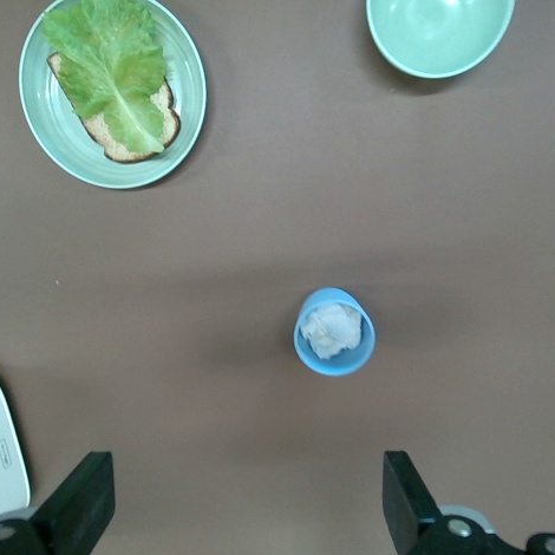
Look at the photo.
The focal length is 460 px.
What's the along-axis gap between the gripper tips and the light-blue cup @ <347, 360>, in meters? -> Roughly 0.318m ahead of the tips.
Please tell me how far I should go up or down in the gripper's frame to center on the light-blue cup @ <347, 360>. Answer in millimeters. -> It's 42mm down.
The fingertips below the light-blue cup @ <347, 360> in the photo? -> Yes.
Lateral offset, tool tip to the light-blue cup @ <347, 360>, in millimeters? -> 82mm right, approximately.
